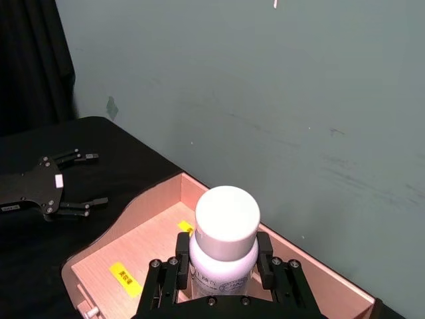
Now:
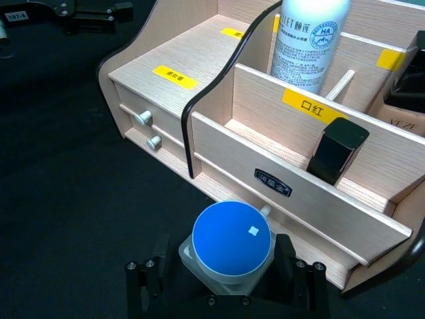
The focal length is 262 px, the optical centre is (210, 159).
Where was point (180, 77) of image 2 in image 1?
[129, 280]
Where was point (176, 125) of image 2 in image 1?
out of view
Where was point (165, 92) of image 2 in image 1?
[111, 298]
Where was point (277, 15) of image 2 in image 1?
hidden
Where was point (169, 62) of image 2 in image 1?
[125, 259]
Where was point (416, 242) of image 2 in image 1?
out of view
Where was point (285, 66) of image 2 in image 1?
hidden
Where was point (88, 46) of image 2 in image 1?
[74, 190]
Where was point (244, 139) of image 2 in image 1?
out of view
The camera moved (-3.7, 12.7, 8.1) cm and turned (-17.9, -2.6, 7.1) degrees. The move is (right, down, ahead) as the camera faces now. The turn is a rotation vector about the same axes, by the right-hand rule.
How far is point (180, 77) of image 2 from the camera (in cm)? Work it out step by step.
Match in image 1: (129, 280)
Lens distortion: small
With the camera's turn undone = (129, 280) rotated by (17.9, 2.6, -7.1) degrees = (158, 197)
Shift in y = 197 - 77 = 120 px
Pixels from centre = 197 - 159 = 38 px
Depth = (focal length · move down - pixels from centre · move ahead) / shift = (262 · 12.7 - 38 · 8.1) / 120 = (3327.4 - 307.8) / 120 = 3019.6 / 120 = 25.2 cm
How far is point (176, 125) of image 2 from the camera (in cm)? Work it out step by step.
Match in image 1: out of view, so can't triangulate
Estimated depth ≈ 22.9 cm
